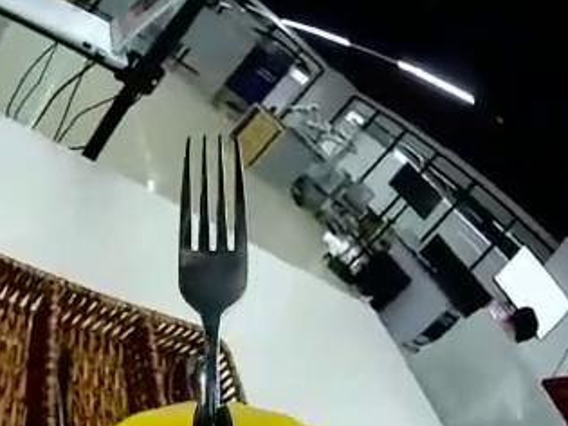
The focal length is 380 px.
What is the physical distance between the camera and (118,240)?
427 millimetres

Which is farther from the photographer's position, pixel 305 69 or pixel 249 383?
pixel 305 69

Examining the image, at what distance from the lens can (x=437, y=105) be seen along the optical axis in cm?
482.4

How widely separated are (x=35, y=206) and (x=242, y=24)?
5493mm

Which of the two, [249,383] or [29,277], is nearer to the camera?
[29,277]

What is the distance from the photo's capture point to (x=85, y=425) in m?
0.207

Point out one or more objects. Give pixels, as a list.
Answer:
- fork (211, 246)

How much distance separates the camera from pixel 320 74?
5423 millimetres

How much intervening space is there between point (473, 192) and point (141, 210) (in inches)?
210.48

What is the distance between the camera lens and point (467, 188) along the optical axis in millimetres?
4859

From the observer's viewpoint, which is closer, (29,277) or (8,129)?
(29,277)

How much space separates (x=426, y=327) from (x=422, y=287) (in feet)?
1.598

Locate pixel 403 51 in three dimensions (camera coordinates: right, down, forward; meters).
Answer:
(1.608, -2.065, 4.474)

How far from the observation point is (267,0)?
523.7 cm

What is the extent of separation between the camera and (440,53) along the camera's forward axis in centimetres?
383.9

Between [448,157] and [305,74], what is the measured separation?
2370 mm

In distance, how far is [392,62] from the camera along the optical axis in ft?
15.465

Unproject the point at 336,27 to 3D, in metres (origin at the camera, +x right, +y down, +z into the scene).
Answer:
(0.898, -2.786, 5.304)
